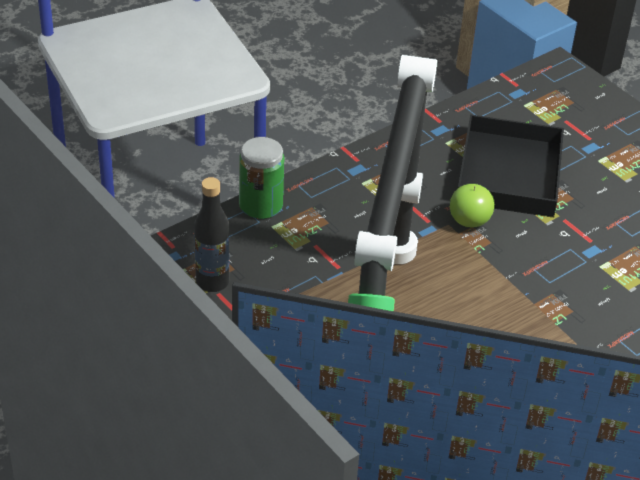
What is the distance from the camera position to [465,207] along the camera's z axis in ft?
8.55

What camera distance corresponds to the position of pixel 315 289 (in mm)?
2521

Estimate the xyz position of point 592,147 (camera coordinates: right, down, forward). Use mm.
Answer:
(550, -187, 2845)

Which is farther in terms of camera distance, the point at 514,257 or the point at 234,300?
the point at 514,257

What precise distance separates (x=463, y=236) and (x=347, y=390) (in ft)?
2.41

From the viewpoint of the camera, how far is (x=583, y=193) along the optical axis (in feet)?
8.99

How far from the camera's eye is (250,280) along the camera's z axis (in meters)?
2.53

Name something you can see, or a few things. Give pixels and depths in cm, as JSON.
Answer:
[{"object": "jar", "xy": [261, 177], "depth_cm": 257.3}, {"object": "tray", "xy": [514, 163], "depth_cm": 279.4}]

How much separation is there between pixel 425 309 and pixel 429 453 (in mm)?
502

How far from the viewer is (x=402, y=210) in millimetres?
2500

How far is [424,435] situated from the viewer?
6.579ft

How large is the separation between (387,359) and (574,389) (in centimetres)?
25.3

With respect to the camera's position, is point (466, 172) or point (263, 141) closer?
point (263, 141)

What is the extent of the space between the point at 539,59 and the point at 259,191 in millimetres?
805

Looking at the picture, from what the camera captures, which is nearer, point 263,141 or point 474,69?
point 263,141

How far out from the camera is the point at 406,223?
2.52 m

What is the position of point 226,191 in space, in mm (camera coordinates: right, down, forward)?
(-242, -125, 3643)

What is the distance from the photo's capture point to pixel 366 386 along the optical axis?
1.96m
